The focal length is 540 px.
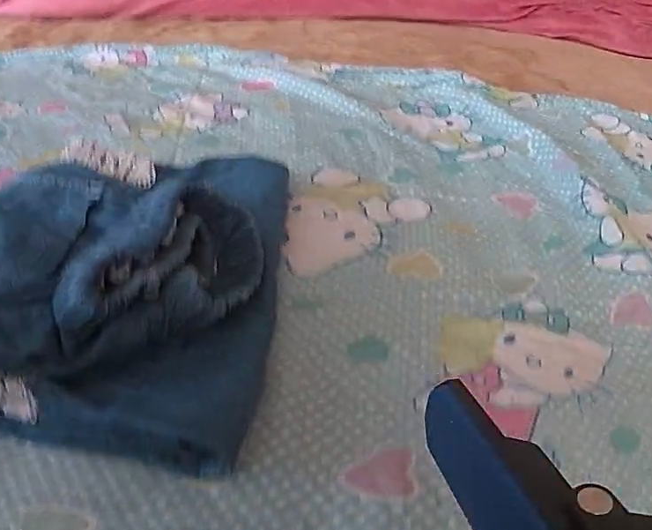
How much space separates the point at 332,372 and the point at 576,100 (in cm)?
44.7

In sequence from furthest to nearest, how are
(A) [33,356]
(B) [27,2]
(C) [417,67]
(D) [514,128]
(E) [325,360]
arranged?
(B) [27,2] > (C) [417,67] > (D) [514,128] > (E) [325,360] > (A) [33,356]

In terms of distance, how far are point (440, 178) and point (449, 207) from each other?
0.141ft

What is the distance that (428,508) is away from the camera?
200 millimetres

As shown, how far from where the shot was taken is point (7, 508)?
18.4 centimetres

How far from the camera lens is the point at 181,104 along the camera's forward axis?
0.486m

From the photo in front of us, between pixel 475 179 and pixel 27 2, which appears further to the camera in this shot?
pixel 27 2

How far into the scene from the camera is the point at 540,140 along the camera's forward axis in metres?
0.431

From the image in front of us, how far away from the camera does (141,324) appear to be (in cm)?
22.8

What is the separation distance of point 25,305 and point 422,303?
0.204 meters

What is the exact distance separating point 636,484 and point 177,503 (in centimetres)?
20.3

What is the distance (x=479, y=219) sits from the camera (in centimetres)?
36.9

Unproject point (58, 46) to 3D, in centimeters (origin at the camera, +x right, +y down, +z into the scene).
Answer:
(-35.4, -30.0, 62.6)

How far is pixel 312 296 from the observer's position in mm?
298

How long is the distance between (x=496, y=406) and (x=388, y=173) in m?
0.215

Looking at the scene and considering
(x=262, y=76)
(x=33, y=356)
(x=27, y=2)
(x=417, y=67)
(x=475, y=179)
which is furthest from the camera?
(x=27, y=2)

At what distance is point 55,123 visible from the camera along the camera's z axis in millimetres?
453

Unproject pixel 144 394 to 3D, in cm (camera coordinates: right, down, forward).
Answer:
(-7.6, 5.7, 21.9)

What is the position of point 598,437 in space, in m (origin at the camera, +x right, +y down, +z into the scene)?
(0.133, 0.081, 0.225)

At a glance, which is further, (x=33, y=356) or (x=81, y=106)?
(x=81, y=106)

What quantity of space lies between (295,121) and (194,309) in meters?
0.269

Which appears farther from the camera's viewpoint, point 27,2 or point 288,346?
point 27,2

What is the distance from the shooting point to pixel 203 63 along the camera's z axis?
1.854ft
